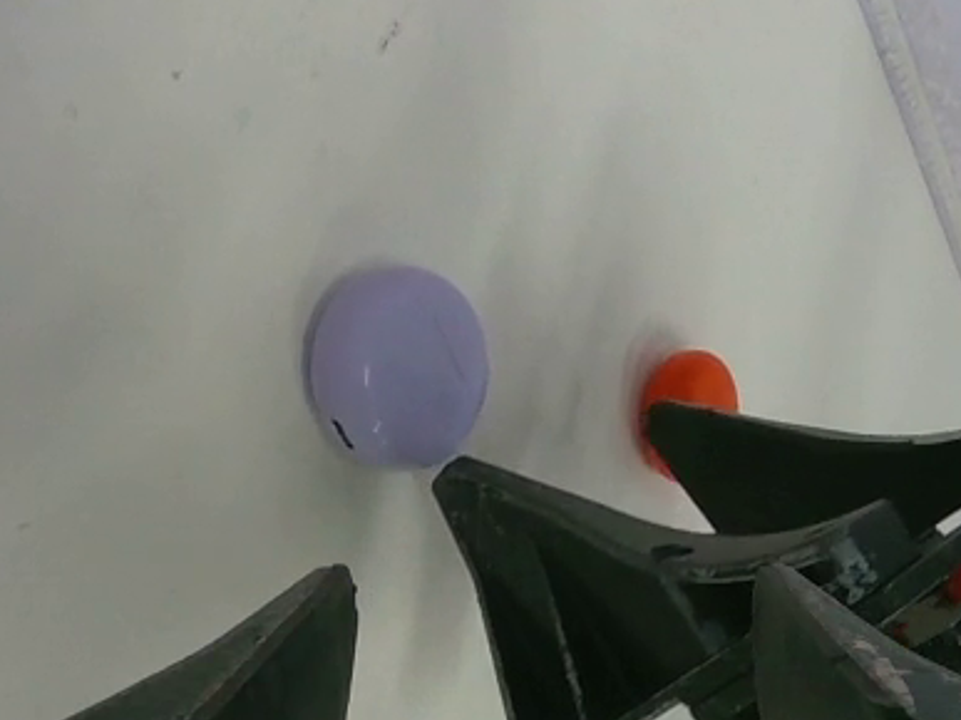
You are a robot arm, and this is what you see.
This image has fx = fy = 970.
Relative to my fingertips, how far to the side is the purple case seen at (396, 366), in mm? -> Maybe 37mm left.
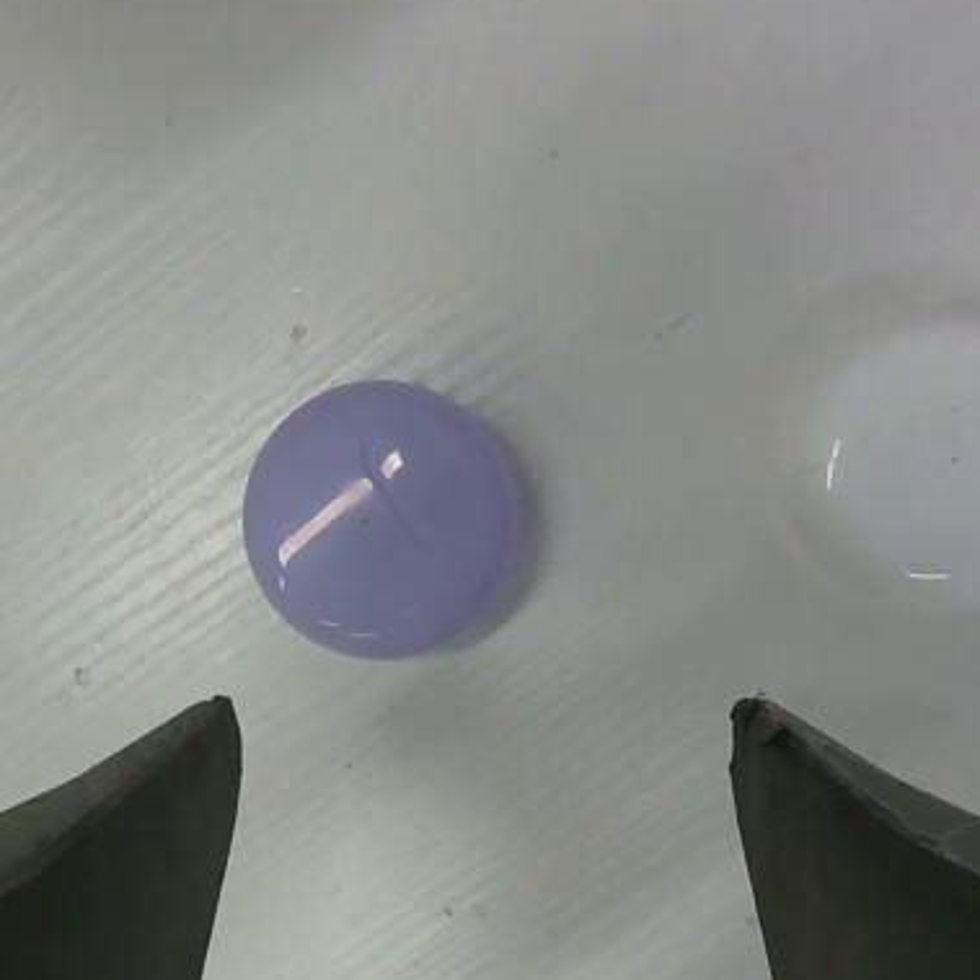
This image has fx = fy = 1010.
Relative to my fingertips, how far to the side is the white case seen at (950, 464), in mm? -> Maybe 74mm right.
